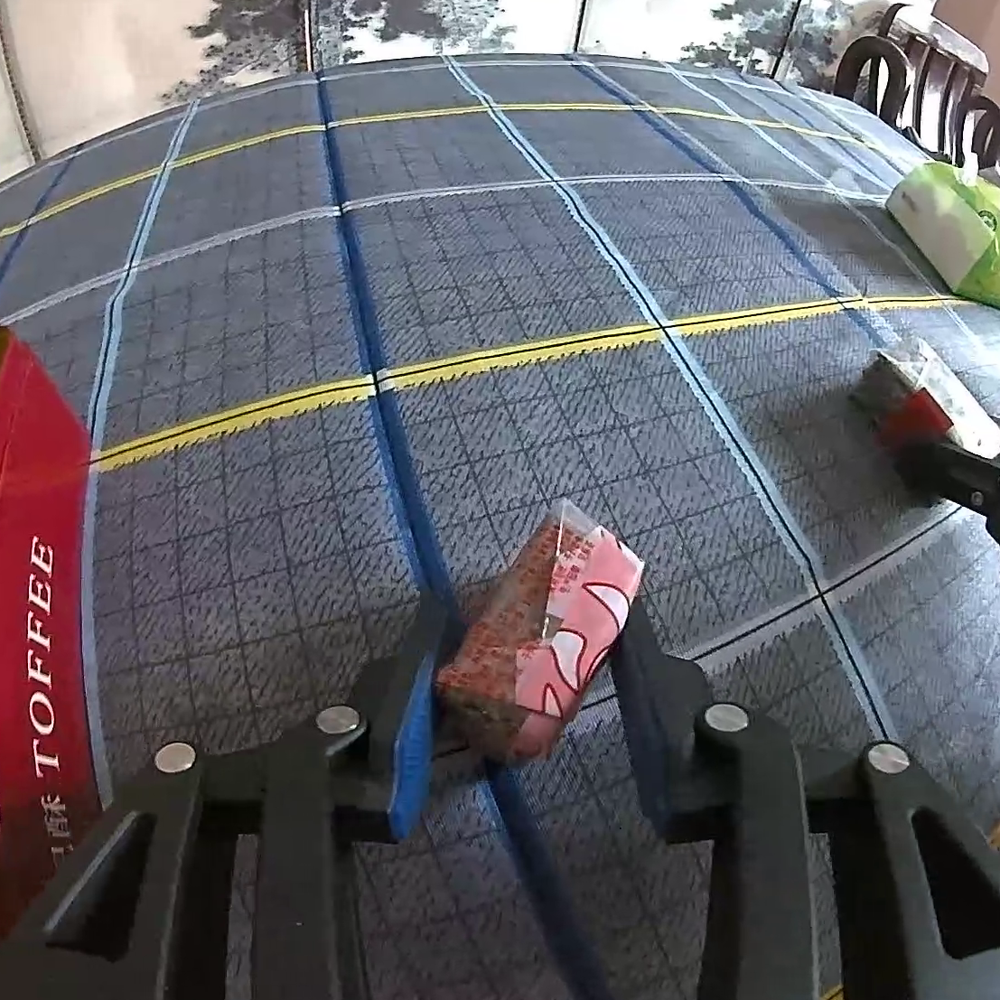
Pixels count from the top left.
sensor-to-red packet @ (523,667) distance ... 9cm
